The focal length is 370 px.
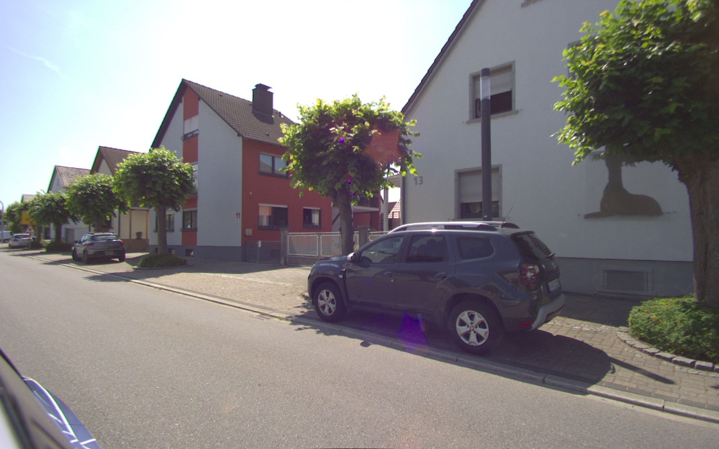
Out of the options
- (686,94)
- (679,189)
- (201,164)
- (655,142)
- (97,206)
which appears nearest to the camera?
(686,94)

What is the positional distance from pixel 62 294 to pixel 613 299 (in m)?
12.5

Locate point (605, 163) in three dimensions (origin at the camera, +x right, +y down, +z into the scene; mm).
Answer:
(5792, -1337, 8597)

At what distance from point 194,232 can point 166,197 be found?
19.3 ft

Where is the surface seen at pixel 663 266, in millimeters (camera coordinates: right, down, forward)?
(6436, 872, 7772)

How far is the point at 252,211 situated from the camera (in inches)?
748

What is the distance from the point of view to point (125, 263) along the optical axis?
1908cm

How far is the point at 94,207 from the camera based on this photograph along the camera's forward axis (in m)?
22.5

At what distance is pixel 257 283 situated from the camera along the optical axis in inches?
437

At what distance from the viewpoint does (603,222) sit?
8.44 meters

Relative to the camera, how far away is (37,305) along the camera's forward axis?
24.5ft

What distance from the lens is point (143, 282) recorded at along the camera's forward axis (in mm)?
11783

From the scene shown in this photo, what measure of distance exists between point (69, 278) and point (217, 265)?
5.62m

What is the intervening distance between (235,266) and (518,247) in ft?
46.2

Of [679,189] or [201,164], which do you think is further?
[201,164]

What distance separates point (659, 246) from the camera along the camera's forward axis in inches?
306

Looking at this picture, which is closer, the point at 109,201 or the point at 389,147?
the point at 389,147

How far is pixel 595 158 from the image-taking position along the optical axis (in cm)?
872

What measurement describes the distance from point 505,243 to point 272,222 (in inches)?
760

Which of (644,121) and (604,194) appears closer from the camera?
(644,121)

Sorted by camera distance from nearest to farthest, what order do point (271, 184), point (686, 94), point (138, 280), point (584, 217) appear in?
1. point (686, 94)
2. point (584, 217)
3. point (138, 280)
4. point (271, 184)

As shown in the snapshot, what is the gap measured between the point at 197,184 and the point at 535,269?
20647mm

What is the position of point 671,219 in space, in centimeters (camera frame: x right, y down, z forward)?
(650, -7, 766)
